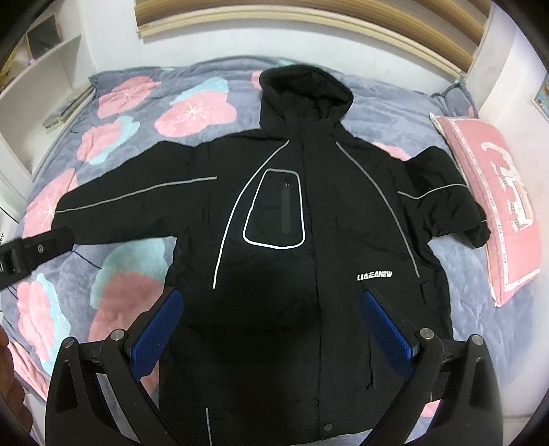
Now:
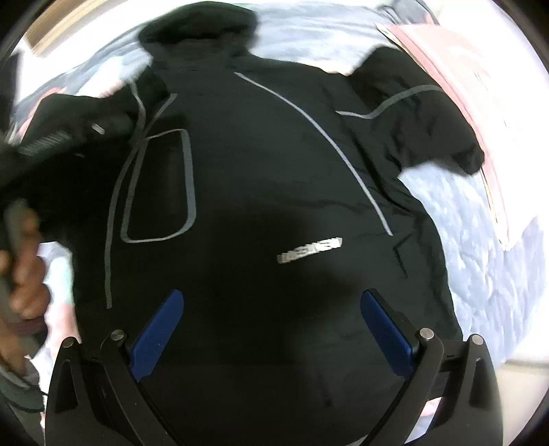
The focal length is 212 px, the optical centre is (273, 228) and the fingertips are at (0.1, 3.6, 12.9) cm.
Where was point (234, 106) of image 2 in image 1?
[334, 169]
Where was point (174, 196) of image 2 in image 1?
[285, 220]
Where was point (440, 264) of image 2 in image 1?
[446, 301]
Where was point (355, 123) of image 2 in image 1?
[407, 201]
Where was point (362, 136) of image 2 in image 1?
[410, 211]
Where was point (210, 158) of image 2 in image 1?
[313, 201]
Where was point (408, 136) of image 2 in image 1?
[439, 215]
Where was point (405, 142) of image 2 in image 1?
[436, 220]
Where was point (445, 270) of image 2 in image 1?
[449, 307]
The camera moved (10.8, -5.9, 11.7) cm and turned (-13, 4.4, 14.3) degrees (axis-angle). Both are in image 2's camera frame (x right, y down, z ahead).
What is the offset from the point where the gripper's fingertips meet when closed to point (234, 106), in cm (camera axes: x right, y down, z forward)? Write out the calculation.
In image 1: (334, 169)
Lens distortion: too large to triangulate
Depth by eye ≈ 27.5 cm
Right of the camera ≈ -5.8 cm
Down from the camera ≈ -18.1 cm
From the fingertips = (right, down, depth) - fingertips = (-5.8, -18.1, 27.5) - (0.1, 3.6, 12.9) = (-5.9, -21.7, 14.6) cm
Between the fingers? no
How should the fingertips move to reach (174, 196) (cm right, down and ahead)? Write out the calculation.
In image 1: (285, 220)
Lens distortion: too large to triangulate
Depth by eye ≈ 24.3 cm
Right of the camera ≈ -12.4 cm
Down from the camera ≈ -4.0 cm
From the fingertips = (right, down, depth) - fingertips = (-12.4, -4.0, 24.3) - (0.1, 3.6, 12.9) = (-12.5, -7.6, 11.4) cm
Between the fingers? no
